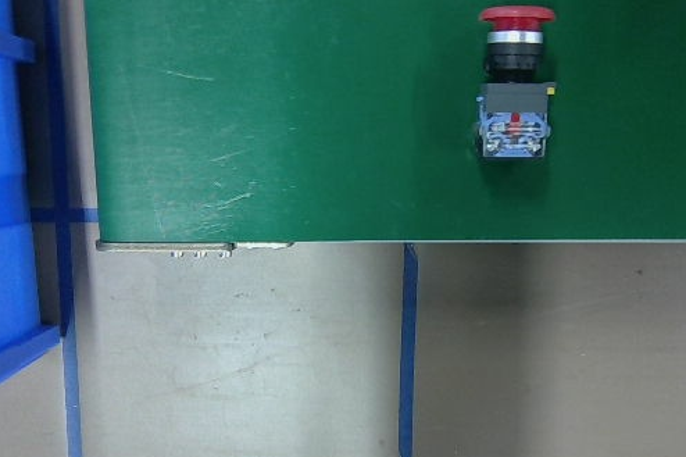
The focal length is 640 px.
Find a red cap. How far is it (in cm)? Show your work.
Location: (507, 18)
Edge pixels: (481, 18), (554, 18)
Size in the image = 554 - 481 = 73 px
Actual size: about 4.0 cm
Distance from the camera = focal length * actual size / size in the image = 640 * 4.0 / 73 = 35.1 cm
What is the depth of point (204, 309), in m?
0.452
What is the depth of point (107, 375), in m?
0.458
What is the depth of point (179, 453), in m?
0.468
